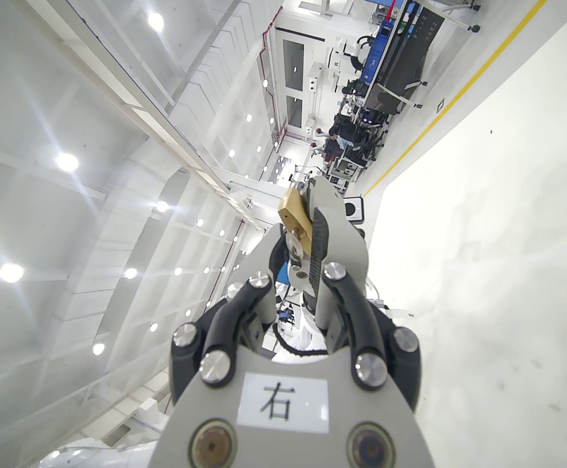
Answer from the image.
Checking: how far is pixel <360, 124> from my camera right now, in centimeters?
412.8 centimeters
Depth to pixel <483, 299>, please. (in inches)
8.4 inches
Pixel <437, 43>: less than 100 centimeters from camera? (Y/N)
N
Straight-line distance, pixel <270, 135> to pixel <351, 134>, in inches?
137.5 inches
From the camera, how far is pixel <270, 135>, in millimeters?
6923 millimeters
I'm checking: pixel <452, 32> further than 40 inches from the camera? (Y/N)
Y
